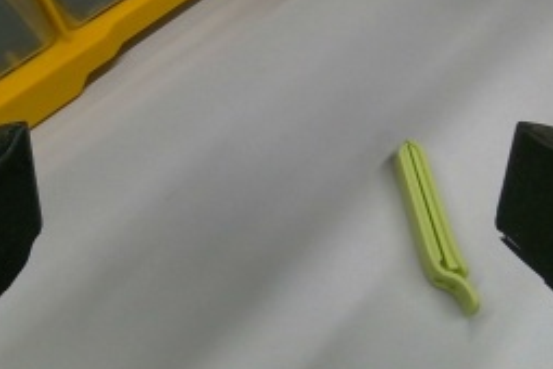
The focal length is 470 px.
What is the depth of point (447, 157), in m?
0.196
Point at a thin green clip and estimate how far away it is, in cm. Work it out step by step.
Pixel: (445, 268)
Edge pixels: (400, 148), (458, 303)
Size in pixels = √((458 − 400)² + (303 − 148)²) = 165 px
Physical size ≈ 6.0 cm
Depth = focal length × physical size ÷ size in pixels = 470 × 6.0 ÷ 165 = 17.1 cm
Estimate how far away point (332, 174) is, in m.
0.198
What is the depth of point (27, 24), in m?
0.214
